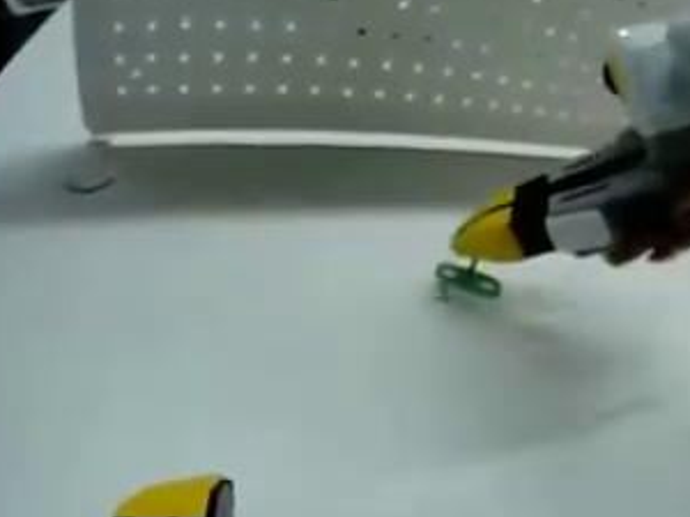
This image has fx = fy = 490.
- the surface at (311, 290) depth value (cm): 30.2
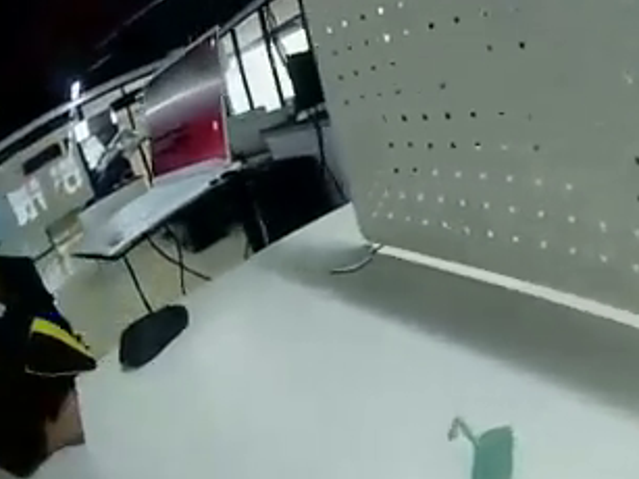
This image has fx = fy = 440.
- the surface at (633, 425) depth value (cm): 18.4
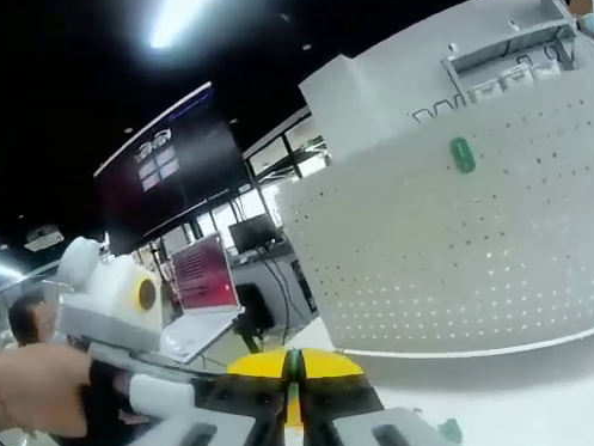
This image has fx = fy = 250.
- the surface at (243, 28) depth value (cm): 177.1
